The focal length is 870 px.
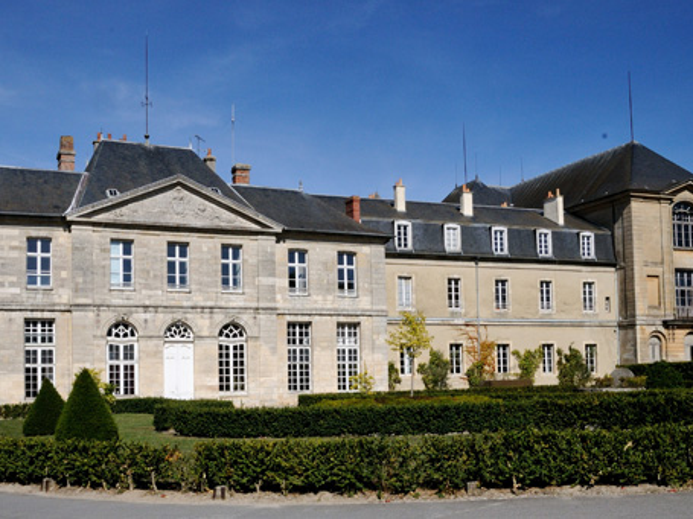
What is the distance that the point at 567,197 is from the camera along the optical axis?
44.4 m

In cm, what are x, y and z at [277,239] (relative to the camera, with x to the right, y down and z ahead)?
(-251, -72, 3180)

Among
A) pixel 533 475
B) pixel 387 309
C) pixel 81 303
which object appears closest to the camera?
pixel 533 475

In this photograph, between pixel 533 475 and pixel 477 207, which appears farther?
pixel 477 207

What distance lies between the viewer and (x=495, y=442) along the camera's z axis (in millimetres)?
13529

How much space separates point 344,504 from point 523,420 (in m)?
9.72

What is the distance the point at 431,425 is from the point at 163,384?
11456mm

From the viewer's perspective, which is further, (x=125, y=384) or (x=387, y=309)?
(x=387, y=309)

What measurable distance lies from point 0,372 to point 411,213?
1859 cm

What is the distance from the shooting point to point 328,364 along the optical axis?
32.2 metres

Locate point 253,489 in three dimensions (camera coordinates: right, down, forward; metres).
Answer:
(-1.44, 3.56, 13.46)

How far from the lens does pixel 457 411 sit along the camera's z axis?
21.3 meters

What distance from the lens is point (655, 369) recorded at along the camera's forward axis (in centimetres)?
3270

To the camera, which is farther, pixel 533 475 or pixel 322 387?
pixel 322 387

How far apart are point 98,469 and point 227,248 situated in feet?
57.3

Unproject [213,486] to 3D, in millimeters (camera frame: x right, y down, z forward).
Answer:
(-2067, 3540, 13527)

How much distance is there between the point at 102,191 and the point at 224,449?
1809cm

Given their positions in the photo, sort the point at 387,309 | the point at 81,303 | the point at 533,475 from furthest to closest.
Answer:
1. the point at 387,309
2. the point at 81,303
3. the point at 533,475

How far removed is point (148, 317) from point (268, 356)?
4516mm

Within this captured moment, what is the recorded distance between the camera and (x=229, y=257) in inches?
1214

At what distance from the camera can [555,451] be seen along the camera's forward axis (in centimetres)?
1359

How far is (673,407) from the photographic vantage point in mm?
21665

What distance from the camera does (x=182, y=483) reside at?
44.5 feet
